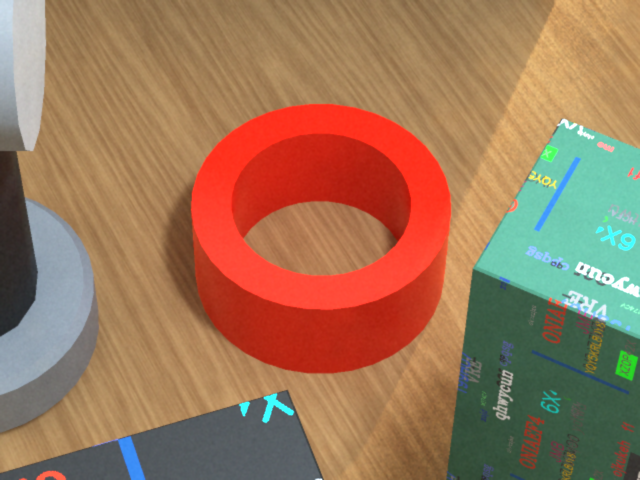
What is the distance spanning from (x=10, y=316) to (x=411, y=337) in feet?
0.56

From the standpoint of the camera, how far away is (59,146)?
0.91 meters

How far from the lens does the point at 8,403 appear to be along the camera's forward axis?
800 millimetres

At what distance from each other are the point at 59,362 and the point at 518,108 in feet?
0.85

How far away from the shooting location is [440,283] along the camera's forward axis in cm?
84.7

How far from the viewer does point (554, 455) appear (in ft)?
2.19

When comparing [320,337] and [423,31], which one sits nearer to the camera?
[320,337]

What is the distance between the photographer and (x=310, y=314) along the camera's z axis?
802 millimetres

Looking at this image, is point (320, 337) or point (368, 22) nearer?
point (320, 337)

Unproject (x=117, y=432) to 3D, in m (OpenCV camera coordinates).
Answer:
(-0.084, 0.080, 0.819)

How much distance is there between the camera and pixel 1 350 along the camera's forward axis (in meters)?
0.80

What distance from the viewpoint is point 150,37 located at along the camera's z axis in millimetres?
951

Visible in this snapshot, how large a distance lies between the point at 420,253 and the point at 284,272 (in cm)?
5.7

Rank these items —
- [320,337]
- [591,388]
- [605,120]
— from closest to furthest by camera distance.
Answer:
[591,388], [320,337], [605,120]

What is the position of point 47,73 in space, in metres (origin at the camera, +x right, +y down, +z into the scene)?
(-0.129, -0.079, 0.936)

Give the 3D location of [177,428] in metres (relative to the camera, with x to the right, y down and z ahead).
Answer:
(-0.045, 0.060, 0.624)

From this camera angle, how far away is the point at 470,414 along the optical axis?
675 millimetres

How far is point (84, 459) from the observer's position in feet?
2.02

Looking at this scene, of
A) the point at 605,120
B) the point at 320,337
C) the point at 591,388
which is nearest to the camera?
the point at 591,388

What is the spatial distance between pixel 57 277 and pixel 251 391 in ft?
0.31

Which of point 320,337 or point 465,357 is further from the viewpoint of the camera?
point 320,337

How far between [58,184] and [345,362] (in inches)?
6.46

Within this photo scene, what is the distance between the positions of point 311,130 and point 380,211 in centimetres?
5.3
